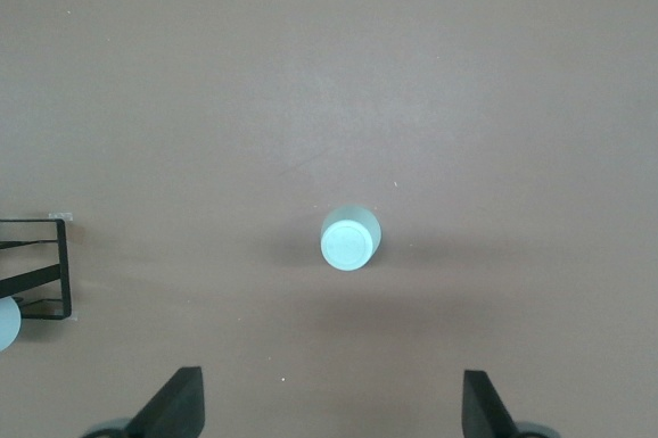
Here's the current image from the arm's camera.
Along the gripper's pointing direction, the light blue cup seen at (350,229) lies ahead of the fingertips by 0.310 m.
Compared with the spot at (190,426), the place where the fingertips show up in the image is higher.
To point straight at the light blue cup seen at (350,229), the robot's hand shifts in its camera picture up.
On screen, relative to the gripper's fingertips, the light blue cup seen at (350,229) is higher.
